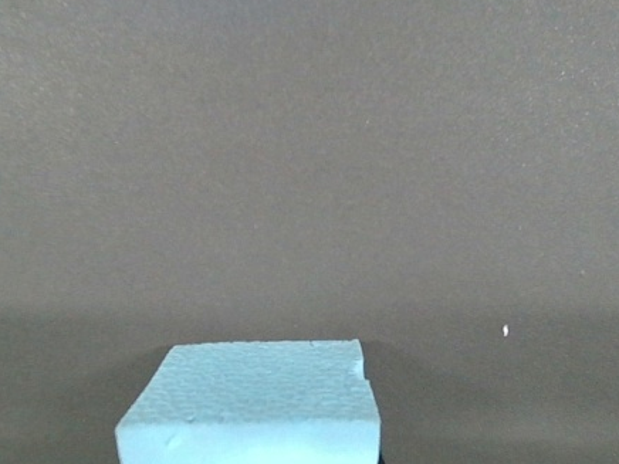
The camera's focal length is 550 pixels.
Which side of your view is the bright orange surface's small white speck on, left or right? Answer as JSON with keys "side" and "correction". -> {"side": "right", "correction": "The surface is dark grey-brown, not bright orange."}
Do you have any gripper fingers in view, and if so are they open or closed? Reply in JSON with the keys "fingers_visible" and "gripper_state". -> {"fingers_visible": false, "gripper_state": "cannot tell"}
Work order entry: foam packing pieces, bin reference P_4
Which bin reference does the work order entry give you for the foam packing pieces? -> Bin reference P_4
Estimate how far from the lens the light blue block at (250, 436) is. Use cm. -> 11.4 cm
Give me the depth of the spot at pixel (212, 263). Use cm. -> 17.2 cm
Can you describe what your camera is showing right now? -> I see a plain, dark grey-brown surface filling most of the view, with a few tiny pale specks on it. At the bottom edge, left of centre, there is a light blue block with a slightly textured top, partly cut off by the frame.
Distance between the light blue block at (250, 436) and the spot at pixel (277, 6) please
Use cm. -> 12.4 cm
